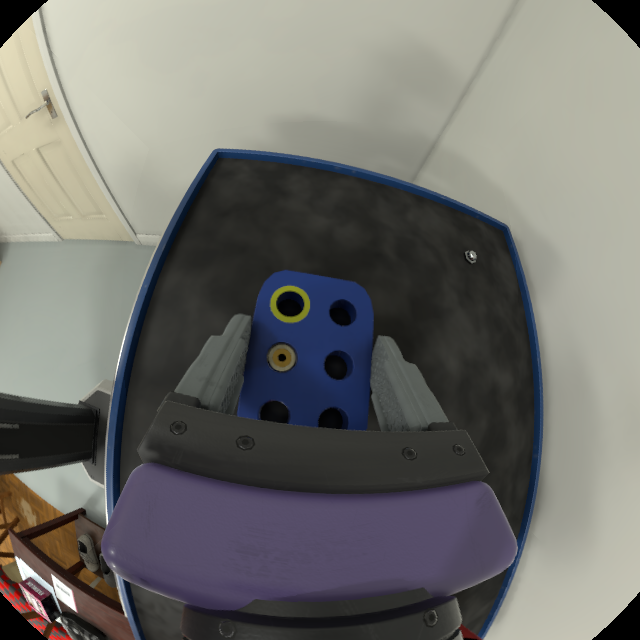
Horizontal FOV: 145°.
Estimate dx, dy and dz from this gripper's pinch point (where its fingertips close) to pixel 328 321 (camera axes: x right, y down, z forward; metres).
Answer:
(0.010, -0.015, 0.004)

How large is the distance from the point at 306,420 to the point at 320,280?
0.290 feet

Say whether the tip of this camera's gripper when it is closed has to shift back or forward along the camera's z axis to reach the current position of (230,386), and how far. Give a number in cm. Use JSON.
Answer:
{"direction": "back", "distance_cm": 4.7}

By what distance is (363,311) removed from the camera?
0.163 meters

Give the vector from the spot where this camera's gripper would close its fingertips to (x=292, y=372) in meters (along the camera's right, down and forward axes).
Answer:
(-0.011, 0.014, -0.010)

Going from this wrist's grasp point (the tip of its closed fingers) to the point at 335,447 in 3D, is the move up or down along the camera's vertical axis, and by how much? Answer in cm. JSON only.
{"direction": "down", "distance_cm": 1.7}

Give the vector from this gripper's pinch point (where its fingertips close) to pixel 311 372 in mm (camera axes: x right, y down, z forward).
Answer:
(0, 15, -8)

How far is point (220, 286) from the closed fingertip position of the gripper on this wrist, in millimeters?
111

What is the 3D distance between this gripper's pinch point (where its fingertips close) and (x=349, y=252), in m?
0.128

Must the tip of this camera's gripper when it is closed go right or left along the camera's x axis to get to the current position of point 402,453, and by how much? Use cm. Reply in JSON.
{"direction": "right", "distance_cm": 2.7}

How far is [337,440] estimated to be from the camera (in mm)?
61

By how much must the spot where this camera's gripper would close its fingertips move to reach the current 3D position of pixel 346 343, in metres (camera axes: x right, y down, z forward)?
(0.021, -0.001, 0.001)

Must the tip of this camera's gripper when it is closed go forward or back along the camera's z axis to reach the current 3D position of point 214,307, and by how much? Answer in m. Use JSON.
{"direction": "forward", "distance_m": 0.050}

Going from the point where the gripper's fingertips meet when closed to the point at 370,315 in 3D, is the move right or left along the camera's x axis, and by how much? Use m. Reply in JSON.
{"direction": "right", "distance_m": 0.038}

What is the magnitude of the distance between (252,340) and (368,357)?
71 millimetres

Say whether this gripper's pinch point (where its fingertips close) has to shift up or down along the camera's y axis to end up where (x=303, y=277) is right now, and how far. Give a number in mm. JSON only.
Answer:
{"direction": "up", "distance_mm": 44}

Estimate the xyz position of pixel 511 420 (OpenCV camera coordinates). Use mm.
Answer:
(219, 115, 215)

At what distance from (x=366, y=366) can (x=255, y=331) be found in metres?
0.070

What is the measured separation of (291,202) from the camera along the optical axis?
25.5cm

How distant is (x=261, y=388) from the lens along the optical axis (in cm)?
13.7
